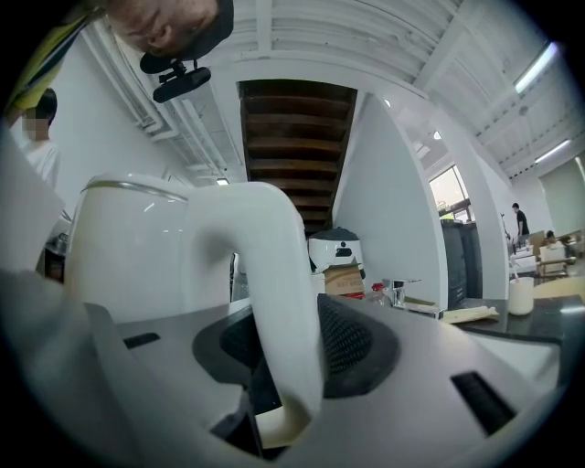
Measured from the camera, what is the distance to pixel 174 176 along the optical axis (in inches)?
72.63

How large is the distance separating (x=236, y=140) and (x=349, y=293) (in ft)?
7.529

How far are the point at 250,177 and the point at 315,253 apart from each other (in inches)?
54.81

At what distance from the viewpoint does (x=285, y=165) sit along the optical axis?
1728 mm

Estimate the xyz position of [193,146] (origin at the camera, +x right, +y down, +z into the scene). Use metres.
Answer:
(-1.684, -1.411, 1.785)

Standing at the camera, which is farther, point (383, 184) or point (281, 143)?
point (281, 143)

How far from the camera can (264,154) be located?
1678 mm

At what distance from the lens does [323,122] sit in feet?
4.479

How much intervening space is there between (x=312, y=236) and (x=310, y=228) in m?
1.050

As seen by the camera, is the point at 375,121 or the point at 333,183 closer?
the point at 375,121

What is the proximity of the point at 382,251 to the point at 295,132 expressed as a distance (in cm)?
165.1

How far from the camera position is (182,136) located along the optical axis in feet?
5.168

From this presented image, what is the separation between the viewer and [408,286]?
809 millimetres

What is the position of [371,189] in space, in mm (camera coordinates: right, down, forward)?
(804, -434, 1300)

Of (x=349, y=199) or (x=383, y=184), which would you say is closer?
(x=383, y=184)

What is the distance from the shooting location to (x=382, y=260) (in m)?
1.134

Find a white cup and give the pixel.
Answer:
(521, 294)

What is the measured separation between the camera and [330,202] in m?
2.119
